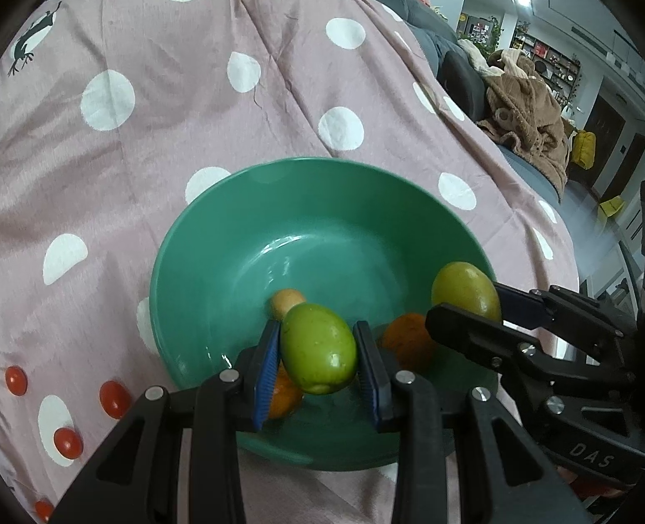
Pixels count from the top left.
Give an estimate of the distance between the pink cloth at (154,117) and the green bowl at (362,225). About 27.1cm.
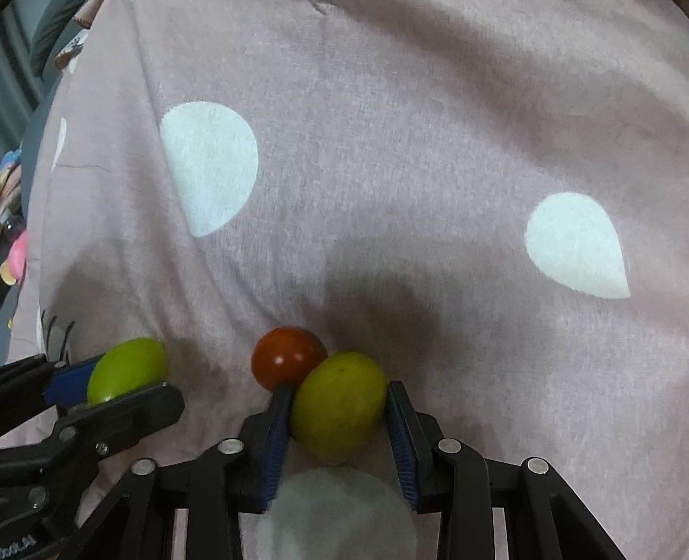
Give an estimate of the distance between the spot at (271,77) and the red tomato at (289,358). About 13.8cm.
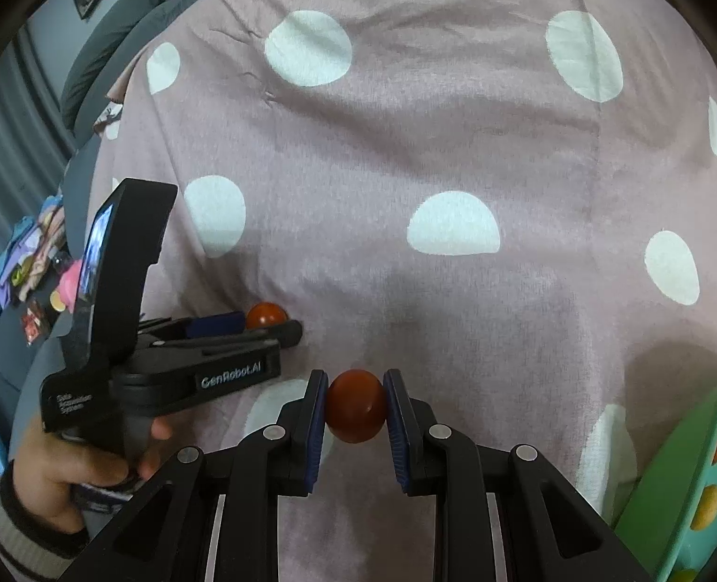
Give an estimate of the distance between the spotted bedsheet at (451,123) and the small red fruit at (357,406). About 18.1cm.
